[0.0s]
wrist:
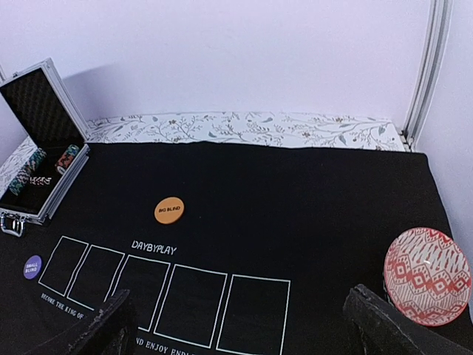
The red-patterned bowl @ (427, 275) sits 23.2 centimeters from the camera.
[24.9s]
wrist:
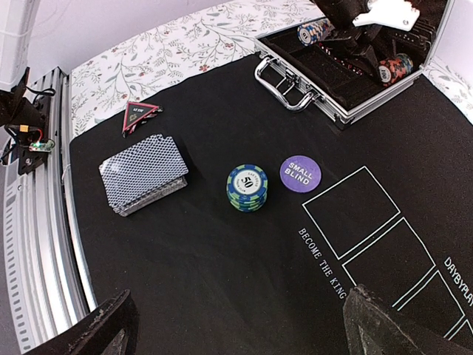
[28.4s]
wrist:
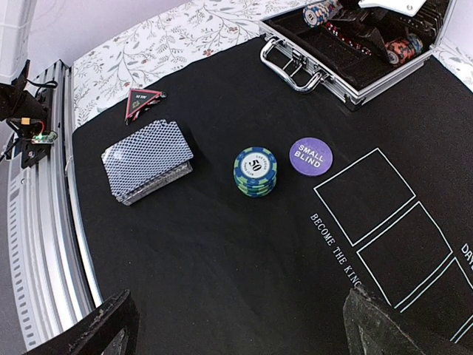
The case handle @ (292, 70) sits 32.0 centimeters from the camera.
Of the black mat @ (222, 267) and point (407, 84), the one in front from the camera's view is the black mat @ (222, 267).
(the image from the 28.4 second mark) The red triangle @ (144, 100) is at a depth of 32.5 centimeters.
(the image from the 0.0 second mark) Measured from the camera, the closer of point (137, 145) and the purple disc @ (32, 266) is the purple disc @ (32, 266).
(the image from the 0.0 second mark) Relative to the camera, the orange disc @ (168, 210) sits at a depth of 37.2 centimeters.
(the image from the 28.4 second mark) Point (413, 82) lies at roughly 29.3 centimeters from the camera.
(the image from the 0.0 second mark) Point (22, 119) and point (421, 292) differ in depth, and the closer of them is point (421, 292).
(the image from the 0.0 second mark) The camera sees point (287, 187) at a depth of 37.8 centimeters.
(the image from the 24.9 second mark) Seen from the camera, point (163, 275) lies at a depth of 23.9 centimeters.
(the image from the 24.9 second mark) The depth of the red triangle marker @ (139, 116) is 33.5 centimeters.
